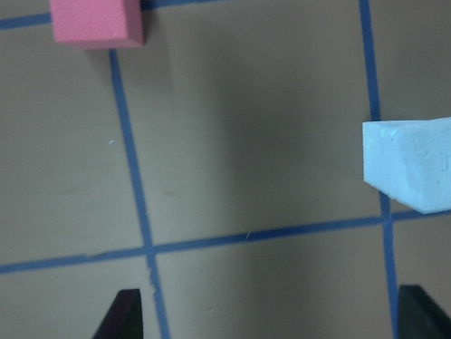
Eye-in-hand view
Query: What two moves in the plane perpendicular to the gripper's axis would put the TCP in line with the block @ x=434, y=166? (in centimetres) Round it. Spell it out.
Result: Right by thirteen centimetres, then up by three centimetres
Query: How much approach distance remains between the fingertips and the block @ x=434, y=166? (in centimetres) Round it. Spell it out.
Result: Fifteen centimetres
